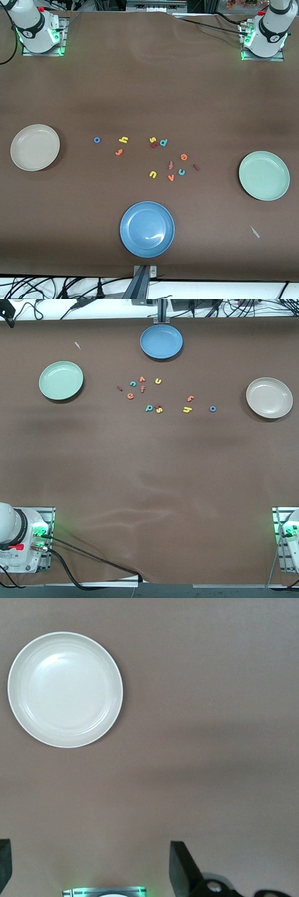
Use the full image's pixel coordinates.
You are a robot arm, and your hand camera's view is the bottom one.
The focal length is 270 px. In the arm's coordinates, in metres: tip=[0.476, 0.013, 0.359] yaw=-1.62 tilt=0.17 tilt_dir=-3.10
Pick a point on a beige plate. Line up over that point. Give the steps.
Beige plate: at (66, 690)
Spot straight below the gripper: (100, 728)
Gap right in the image ≈ -0.060 m
Gap up in the image ≈ 0.068 m
Image right, in the arm's axes = (cos(yaw), sin(yaw)) = (cos(-1.62), sin(-1.62)) = (-0.049, -0.999)
Image up, in the arm's axes = (-sin(yaw), cos(yaw)) = (0.999, -0.049)
Move = gap right × image right + gap up × image up = -0.060 × (-0.049, -0.999) + 0.068 × (0.999, -0.049) = (0.071, 0.057) m
New position = tip + move = (0.476, 0.013) + (0.071, 0.057) = (0.547, 0.070) m
Distance to move = √(0.071² + 0.057²) = 0.091 m
Lined up before moving (within 0.02 m)? 0.091 ≥ 0.02, so no
